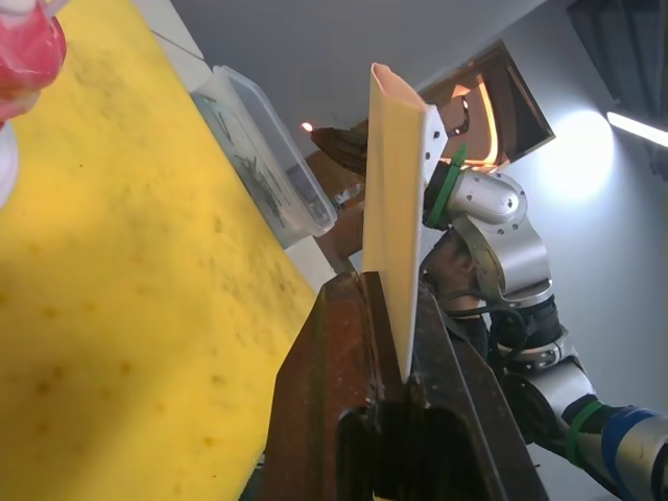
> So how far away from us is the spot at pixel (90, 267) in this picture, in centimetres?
~18.1 centimetres
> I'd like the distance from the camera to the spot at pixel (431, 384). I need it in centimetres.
~6.0 centimetres
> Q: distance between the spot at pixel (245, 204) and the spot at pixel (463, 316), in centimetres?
~22.5 centimetres
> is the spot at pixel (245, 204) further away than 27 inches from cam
no
